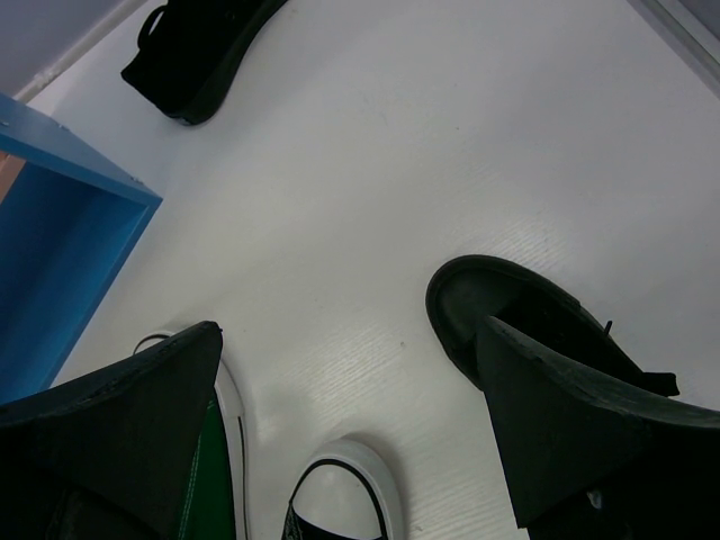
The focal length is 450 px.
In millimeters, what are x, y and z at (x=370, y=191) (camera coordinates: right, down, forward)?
(7, -68, 375)

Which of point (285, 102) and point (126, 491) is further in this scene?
point (285, 102)

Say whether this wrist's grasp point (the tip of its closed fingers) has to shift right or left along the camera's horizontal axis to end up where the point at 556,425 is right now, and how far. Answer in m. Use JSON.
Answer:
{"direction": "right", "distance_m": 0.044}

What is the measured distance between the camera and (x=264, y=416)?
373 mm

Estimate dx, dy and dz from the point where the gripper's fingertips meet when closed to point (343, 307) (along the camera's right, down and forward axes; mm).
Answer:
(-10, 9, 218)

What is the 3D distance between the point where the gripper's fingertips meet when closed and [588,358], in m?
0.197

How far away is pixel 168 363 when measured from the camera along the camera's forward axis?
10.9cm

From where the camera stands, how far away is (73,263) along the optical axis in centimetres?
44.8

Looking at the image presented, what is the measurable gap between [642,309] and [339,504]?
25.0cm

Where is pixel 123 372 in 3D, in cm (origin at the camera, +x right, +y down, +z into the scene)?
(-5.3, 2.2, 9.7)

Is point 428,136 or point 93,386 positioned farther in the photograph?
point 428,136

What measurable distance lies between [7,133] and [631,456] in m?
0.386

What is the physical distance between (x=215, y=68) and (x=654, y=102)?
0.363 meters

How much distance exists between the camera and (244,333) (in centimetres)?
39.0

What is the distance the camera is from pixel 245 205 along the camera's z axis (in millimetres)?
408

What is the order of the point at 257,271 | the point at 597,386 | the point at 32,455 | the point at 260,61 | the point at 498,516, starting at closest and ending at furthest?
the point at 32,455
the point at 597,386
the point at 498,516
the point at 257,271
the point at 260,61

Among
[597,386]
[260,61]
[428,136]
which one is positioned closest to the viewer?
[597,386]

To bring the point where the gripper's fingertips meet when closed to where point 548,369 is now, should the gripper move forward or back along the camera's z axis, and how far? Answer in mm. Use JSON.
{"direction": "back", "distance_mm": 54}

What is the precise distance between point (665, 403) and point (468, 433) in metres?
0.269

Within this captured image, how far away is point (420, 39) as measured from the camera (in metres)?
0.383

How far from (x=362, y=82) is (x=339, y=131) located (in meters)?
0.048

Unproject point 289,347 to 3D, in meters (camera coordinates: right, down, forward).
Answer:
(-0.061, 0.062, 0.376)

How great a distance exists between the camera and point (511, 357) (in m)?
0.114

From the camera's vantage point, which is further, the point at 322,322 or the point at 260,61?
the point at 260,61

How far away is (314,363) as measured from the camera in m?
0.367

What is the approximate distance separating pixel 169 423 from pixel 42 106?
0.561 metres

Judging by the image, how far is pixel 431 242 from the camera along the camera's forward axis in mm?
354
